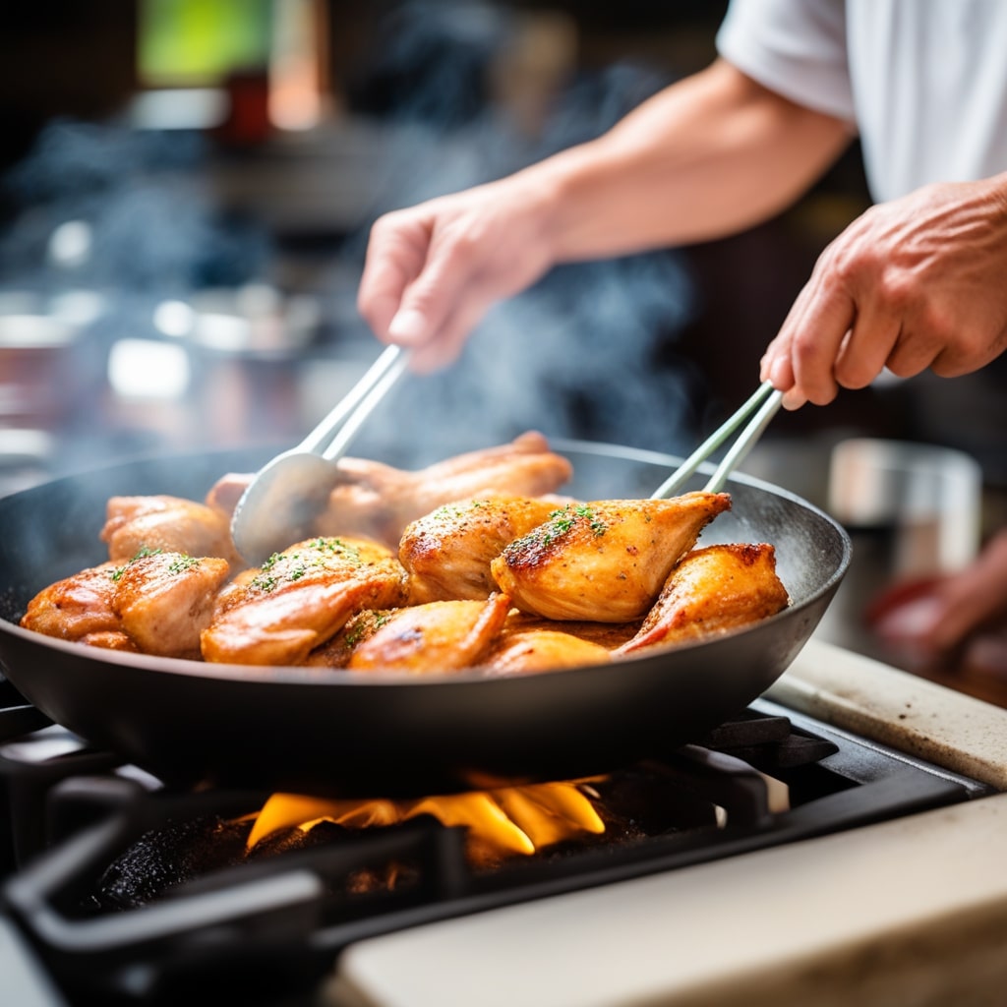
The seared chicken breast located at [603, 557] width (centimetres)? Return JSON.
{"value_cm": 5.0}

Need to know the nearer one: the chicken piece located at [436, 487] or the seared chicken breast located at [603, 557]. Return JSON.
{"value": "seared chicken breast"}

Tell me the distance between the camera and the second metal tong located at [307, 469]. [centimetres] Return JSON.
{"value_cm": 81.4}

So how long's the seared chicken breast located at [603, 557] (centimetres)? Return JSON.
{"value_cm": 9.7}

